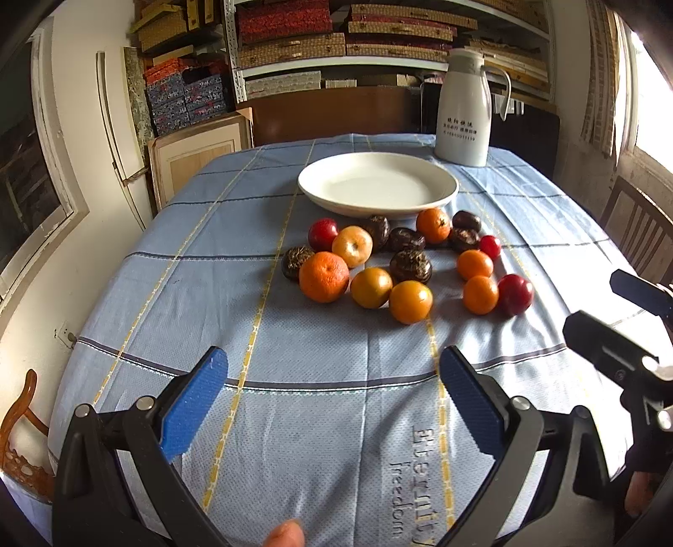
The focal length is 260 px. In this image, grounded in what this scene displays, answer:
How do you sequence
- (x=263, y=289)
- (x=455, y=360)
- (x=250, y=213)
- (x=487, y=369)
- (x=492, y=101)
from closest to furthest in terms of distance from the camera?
(x=455, y=360) < (x=487, y=369) < (x=263, y=289) < (x=250, y=213) < (x=492, y=101)

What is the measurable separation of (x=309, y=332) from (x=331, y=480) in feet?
0.414

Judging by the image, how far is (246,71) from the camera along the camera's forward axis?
953 millimetres

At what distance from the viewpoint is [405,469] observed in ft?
0.414

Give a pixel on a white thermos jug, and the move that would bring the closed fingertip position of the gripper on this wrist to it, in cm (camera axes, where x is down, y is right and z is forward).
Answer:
(462,110), offset (-41.2, 29.5, 31.1)

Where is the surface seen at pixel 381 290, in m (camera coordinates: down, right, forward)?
(0.011, 0.042, 0.220)

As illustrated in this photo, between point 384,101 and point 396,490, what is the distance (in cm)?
142.9

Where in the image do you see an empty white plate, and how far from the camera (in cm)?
(377, 185), 42.2 cm

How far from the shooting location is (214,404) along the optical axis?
172 millimetres

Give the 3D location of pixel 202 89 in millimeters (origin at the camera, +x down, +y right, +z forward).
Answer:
(-1044, -724, 1028)

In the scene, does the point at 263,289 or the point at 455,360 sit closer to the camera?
the point at 455,360

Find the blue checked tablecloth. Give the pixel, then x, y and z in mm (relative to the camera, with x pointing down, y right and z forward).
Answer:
(319, 420), at (101, -9, 162)

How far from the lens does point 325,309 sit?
0.791 ft

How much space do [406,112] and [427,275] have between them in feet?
4.104

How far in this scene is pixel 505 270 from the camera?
0.257 meters

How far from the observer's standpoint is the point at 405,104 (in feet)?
3.557

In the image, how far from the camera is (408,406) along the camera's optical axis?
0.530ft

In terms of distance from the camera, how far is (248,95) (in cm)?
106.8

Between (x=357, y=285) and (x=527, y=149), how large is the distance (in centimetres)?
160.6

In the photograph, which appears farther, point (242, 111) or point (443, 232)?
point (242, 111)
